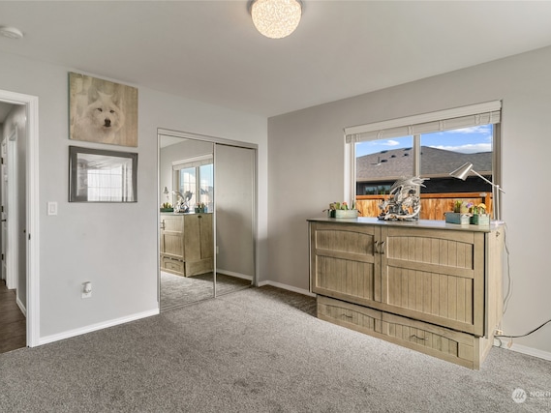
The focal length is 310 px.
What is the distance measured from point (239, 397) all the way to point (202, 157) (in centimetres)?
265

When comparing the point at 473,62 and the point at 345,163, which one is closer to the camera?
the point at 473,62

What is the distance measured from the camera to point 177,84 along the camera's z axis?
315cm

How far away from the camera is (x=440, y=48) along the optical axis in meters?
2.40

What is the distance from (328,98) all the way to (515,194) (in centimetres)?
207

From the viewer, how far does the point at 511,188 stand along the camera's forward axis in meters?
2.55

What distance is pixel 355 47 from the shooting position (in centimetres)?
239

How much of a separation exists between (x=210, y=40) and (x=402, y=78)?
1854 millimetres

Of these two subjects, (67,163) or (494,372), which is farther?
(67,163)

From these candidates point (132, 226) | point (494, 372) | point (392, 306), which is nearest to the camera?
point (494, 372)

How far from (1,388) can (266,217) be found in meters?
3.19

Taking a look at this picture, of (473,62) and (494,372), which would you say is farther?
(473,62)

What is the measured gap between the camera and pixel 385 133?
3320 millimetres

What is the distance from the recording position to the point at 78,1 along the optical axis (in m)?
1.81

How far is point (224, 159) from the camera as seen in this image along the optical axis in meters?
4.02

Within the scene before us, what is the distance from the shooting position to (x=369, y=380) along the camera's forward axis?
2099 millimetres

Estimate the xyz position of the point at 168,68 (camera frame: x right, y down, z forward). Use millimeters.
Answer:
(-954, -1228, 2748)

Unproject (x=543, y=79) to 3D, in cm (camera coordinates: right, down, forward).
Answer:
(206, -98, 240)

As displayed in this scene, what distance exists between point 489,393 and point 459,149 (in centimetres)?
199

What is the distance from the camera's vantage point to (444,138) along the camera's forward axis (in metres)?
2.99

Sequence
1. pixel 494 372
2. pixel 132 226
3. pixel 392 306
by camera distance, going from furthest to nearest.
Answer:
1. pixel 132 226
2. pixel 392 306
3. pixel 494 372

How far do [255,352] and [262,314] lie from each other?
0.83 metres

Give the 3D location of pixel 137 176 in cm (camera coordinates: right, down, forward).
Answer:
(-142, -31, 319)
